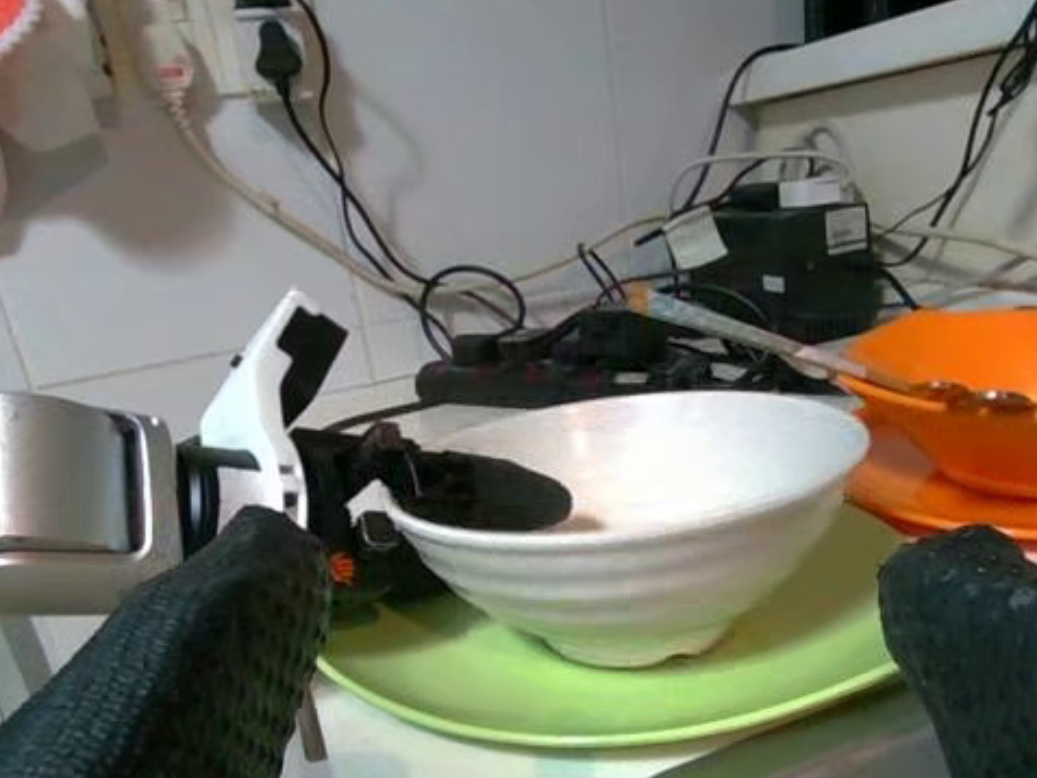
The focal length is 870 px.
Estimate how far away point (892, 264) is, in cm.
72.0
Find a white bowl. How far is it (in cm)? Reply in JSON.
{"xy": [703, 490], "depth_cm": 34.5}
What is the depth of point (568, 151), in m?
0.81
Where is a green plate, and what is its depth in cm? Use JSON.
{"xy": [438, 663], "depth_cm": 30.1}
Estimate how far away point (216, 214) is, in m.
0.70
